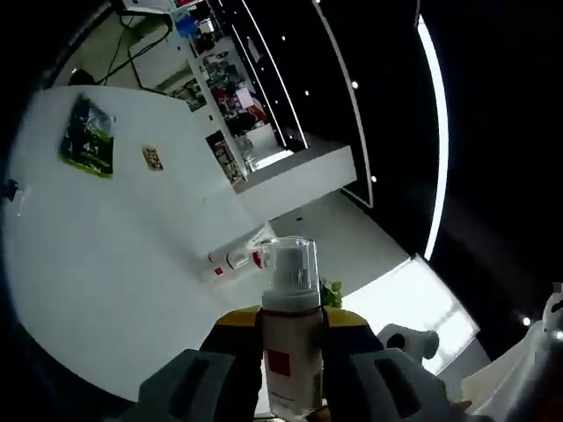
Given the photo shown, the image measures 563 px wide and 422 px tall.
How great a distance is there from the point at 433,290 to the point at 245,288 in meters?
2.719

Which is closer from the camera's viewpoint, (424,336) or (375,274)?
(424,336)

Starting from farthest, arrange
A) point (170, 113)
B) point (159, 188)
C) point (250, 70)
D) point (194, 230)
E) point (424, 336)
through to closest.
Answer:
point (250, 70)
point (170, 113)
point (194, 230)
point (159, 188)
point (424, 336)

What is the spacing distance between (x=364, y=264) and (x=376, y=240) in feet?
1.716

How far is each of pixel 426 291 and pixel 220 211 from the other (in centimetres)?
277.9

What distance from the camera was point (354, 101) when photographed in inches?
83.84

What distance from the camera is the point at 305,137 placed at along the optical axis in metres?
4.476

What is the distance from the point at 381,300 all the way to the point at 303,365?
2.643 metres

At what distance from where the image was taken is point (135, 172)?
9.71 inches

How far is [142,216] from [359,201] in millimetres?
3887

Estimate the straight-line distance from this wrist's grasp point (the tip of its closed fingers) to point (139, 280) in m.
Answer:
0.213

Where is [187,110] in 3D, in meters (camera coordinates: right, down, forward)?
(-0.545, -0.599, 0.746)

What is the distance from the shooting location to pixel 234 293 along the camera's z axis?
478 mm

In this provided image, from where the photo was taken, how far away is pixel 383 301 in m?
2.164

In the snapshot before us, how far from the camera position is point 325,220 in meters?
3.561

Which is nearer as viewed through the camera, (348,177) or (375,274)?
(375,274)

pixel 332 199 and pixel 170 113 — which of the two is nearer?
pixel 170 113

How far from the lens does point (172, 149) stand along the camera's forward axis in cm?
45.2

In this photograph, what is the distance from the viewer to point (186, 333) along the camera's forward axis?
21.8 centimetres

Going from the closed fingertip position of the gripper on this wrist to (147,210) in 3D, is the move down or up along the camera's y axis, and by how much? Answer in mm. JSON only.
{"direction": "up", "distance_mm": 72}

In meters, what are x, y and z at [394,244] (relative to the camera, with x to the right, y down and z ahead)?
(1.745, 0.370, 2.747)

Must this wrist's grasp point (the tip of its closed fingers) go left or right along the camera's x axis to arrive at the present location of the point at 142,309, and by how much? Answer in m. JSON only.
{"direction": "left", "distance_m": 0.187}

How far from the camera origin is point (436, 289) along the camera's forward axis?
6.376 feet

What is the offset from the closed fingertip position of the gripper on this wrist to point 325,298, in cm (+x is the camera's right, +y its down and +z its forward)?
(22.2, 42.5, 96.1)

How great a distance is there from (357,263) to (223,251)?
8.905 ft

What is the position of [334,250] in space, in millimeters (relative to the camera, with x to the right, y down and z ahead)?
(746, 459, 3030)

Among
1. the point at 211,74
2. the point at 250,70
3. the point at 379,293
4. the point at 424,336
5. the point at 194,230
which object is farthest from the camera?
the point at 250,70
